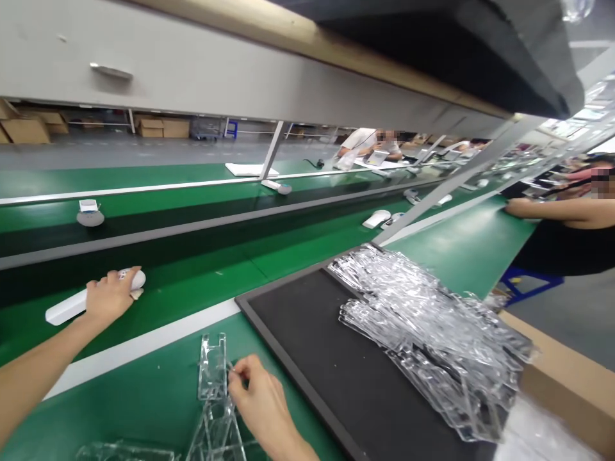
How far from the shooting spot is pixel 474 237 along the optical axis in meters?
1.274

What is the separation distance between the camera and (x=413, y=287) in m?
0.634

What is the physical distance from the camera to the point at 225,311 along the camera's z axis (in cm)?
39.3

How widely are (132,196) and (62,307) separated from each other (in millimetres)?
523

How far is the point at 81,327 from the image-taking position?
193 mm

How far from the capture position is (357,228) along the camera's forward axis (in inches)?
38.15

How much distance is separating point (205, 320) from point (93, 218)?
50.1cm

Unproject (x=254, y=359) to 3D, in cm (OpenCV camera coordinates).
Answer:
(-7.9, 26.3, 30.1)

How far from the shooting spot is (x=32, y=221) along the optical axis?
373mm

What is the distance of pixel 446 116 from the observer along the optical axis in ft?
1.038

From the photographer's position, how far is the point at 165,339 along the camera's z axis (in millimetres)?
302

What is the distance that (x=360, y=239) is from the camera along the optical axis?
89.0 cm

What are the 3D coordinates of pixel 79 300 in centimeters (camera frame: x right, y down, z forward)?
(-40.1, 17.4, 25.1)

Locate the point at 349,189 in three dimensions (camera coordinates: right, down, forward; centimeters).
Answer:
(42.9, -61.0, 251.8)
